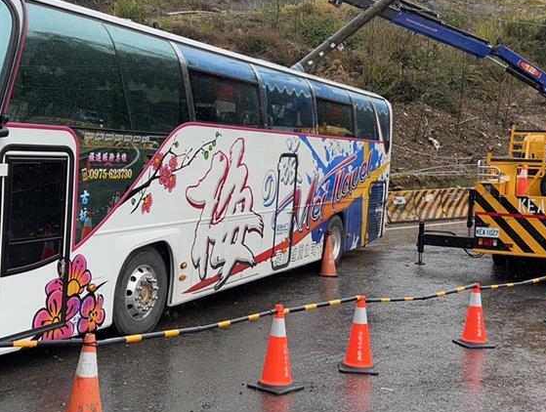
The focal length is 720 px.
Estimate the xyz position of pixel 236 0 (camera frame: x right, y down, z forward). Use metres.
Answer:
(-2.22, -12.58, 43.49)

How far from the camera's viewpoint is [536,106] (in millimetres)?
34701

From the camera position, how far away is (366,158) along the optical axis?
47.7 ft

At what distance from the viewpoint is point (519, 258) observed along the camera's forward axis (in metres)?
13.5

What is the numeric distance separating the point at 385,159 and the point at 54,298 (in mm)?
10360

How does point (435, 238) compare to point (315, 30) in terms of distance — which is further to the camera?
point (315, 30)

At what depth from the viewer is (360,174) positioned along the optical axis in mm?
14319

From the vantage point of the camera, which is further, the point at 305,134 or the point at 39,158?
the point at 305,134

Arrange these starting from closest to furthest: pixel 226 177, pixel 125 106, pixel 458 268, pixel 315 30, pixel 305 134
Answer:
pixel 125 106 < pixel 226 177 < pixel 305 134 < pixel 458 268 < pixel 315 30

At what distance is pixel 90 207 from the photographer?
6.83 m

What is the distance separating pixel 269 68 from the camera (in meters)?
10.8

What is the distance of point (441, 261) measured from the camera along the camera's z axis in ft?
48.2

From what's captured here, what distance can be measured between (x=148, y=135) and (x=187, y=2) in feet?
113

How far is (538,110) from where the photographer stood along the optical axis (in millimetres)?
34455

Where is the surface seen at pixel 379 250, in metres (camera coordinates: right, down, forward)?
(2.39, 1.00, 16.21)

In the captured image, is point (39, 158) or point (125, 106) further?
point (125, 106)

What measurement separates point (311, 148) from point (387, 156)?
14.1ft

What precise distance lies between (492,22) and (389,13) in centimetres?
2652

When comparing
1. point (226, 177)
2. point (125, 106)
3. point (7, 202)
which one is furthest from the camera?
point (226, 177)

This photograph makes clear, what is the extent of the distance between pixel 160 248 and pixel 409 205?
46.2ft

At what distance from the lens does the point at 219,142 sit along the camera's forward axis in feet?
29.9

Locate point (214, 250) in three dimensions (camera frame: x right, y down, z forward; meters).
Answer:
(-0.76, 0.57, 9.25)

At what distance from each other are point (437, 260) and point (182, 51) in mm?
8252
